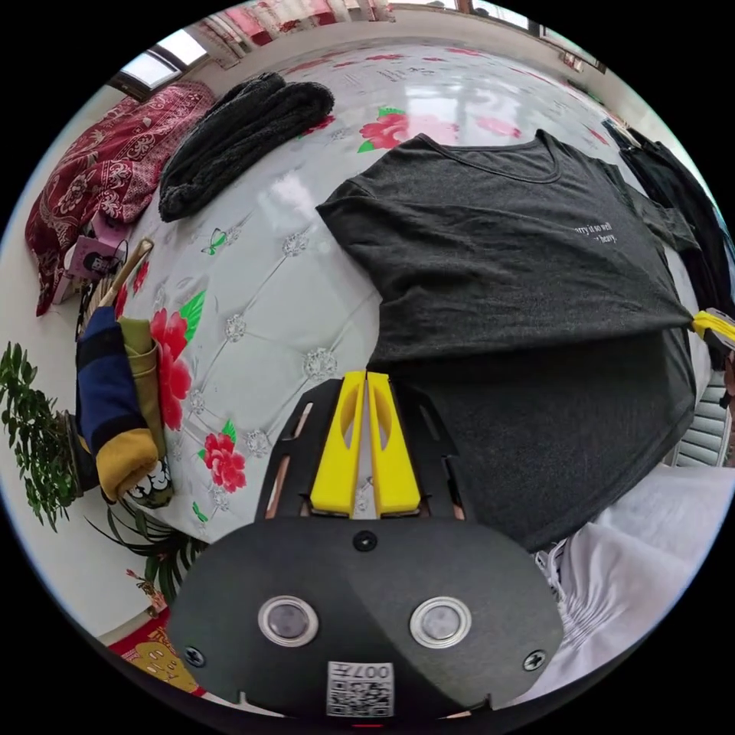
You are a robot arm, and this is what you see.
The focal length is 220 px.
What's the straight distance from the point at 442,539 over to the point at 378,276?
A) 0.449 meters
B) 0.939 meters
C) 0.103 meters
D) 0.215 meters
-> D) 0.215 meters
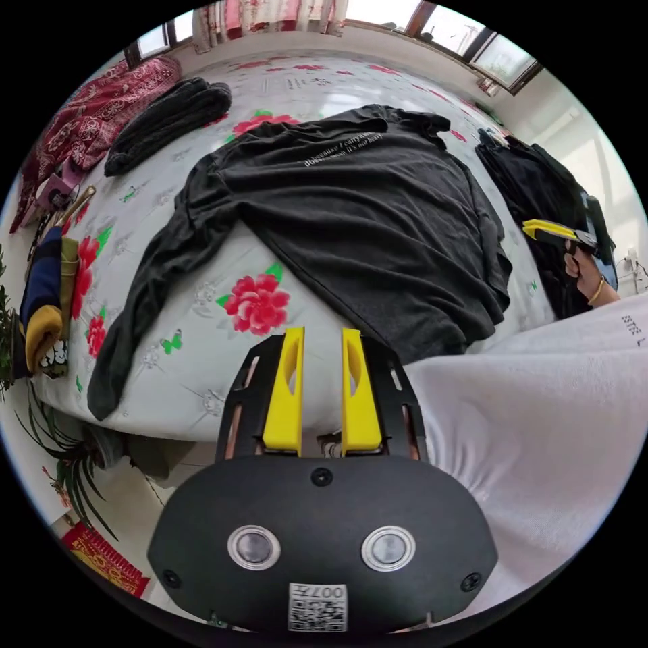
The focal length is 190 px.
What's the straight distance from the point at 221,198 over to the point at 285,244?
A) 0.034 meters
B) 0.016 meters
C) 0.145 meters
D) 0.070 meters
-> C) 0.145 meters
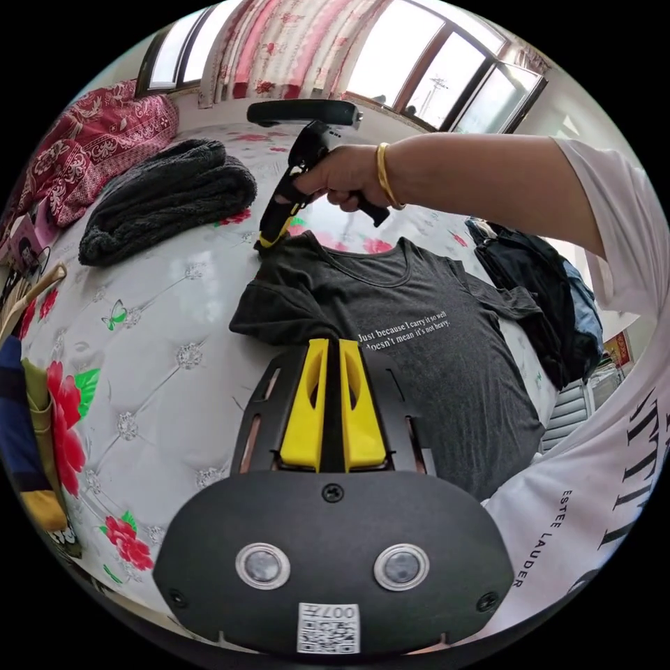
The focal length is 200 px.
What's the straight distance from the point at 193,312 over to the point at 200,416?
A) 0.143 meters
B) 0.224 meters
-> A) 0.143 meters
